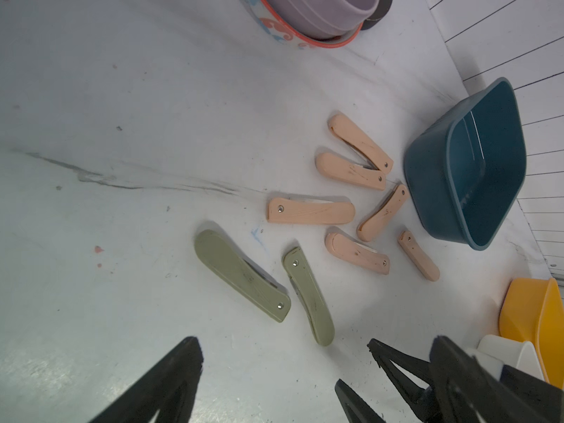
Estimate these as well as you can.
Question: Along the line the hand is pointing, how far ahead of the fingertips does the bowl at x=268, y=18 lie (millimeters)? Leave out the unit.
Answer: 149

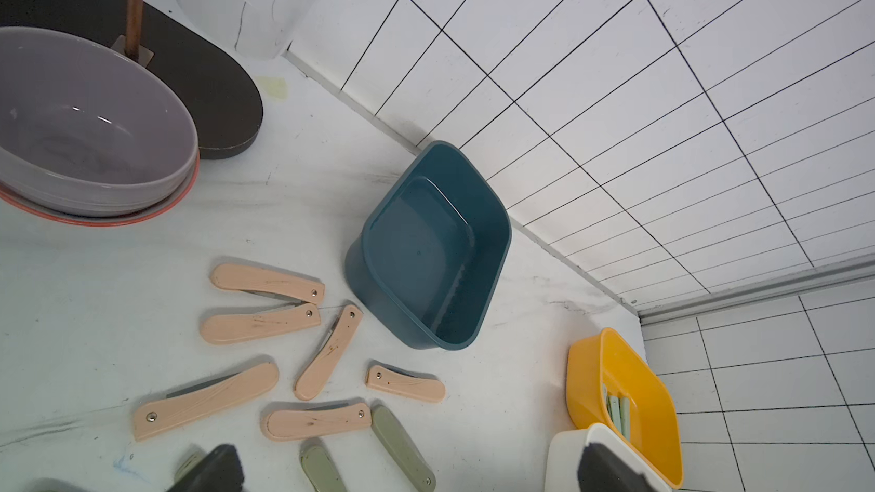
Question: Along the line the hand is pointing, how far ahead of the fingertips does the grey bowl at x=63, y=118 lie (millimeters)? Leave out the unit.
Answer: 186

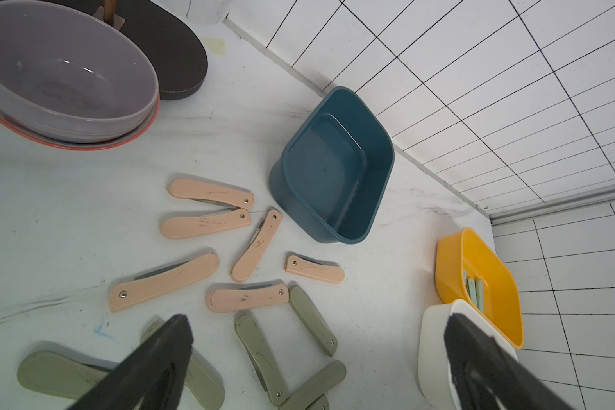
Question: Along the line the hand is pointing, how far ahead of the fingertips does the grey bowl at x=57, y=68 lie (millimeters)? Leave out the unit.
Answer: 188

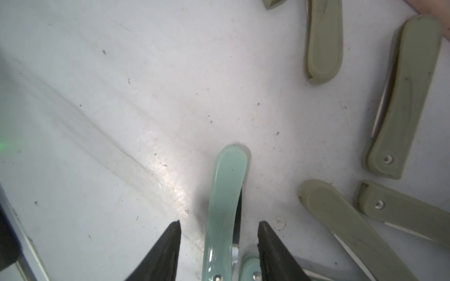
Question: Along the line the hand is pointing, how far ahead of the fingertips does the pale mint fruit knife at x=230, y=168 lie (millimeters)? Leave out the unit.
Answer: 28

